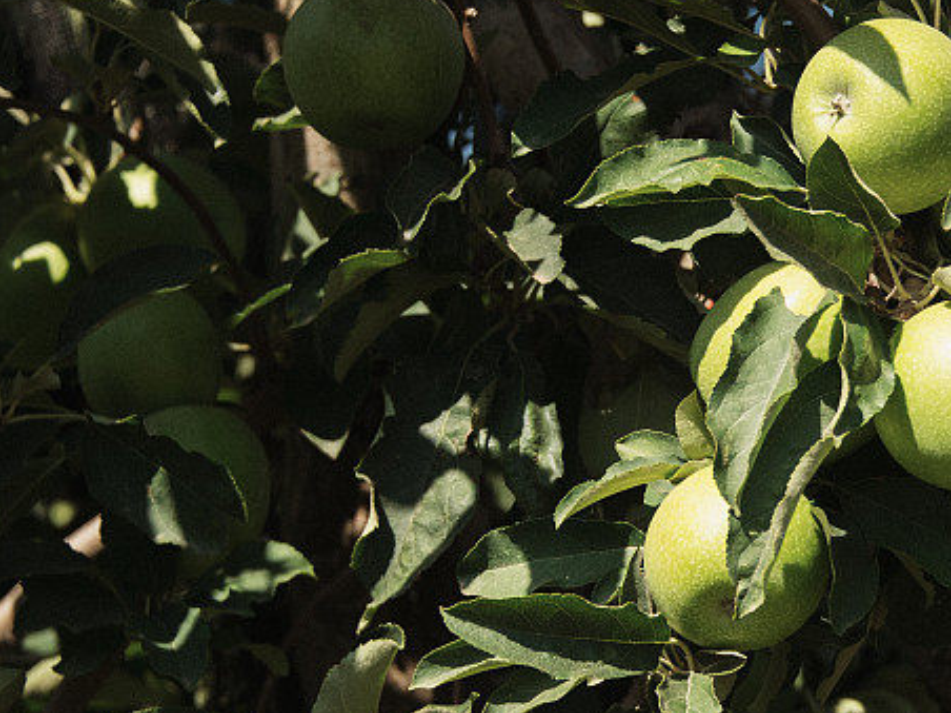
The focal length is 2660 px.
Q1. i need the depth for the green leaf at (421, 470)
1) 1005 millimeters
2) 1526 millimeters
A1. 1

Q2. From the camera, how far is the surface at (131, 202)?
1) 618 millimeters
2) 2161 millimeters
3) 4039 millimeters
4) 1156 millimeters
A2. 4

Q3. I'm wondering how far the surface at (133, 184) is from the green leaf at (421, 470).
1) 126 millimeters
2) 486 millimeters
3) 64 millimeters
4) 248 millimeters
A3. 4

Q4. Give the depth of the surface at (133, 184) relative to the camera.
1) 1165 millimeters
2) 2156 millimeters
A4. 1

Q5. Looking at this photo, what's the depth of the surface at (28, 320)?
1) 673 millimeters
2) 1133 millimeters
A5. 2

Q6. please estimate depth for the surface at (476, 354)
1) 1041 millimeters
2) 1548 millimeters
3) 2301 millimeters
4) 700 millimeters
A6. 1

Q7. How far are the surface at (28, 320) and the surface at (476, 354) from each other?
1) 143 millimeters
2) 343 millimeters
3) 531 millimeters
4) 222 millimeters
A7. 4

